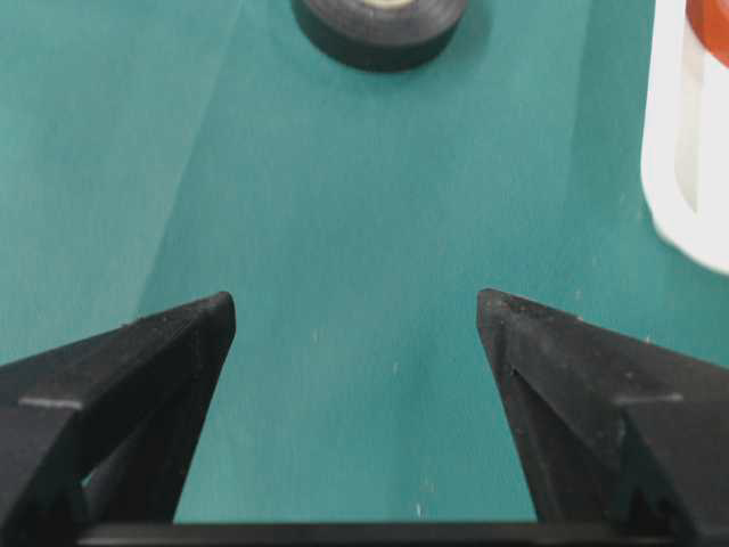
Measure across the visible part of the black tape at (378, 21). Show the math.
Physical span: about 5.6 cm
Opposite edges: (306, 36), (451, 36)
Span in the image = 451 - 306 = 145 px
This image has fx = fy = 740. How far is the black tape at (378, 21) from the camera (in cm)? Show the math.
Distance from the camera = focal length * physical span / span in the image = 740 * 5.6 / 145 = 28.6 cm
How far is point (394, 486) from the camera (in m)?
0.242
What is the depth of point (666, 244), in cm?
28.3
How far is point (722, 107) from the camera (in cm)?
30.4
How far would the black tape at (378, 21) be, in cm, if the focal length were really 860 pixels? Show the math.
Distance from the camera = focal length * physical span / span in the image = 860 * 5.6 / 145 = 33.2 cm
